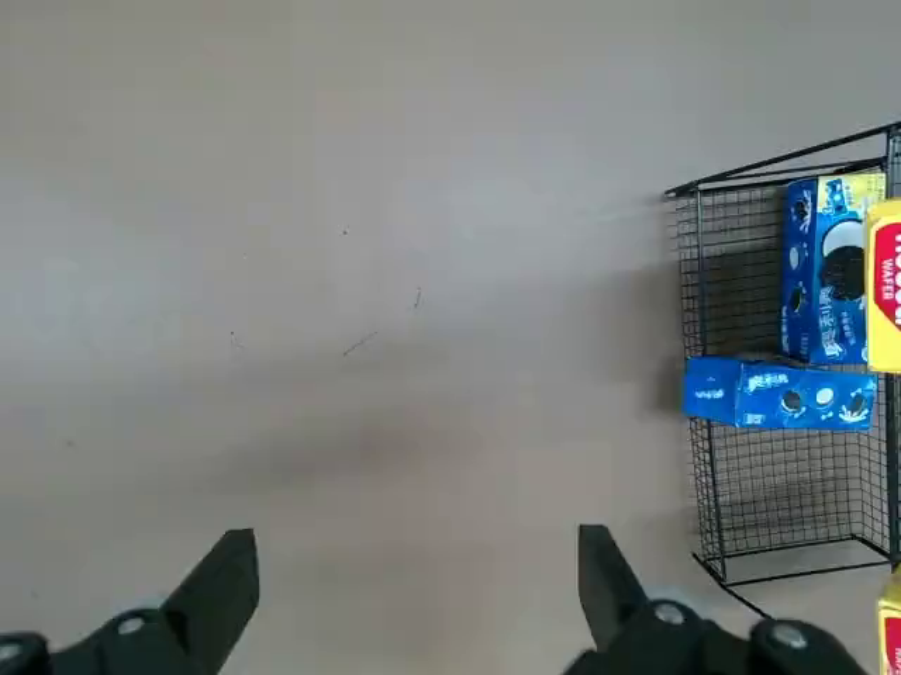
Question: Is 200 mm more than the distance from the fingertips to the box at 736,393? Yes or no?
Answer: no

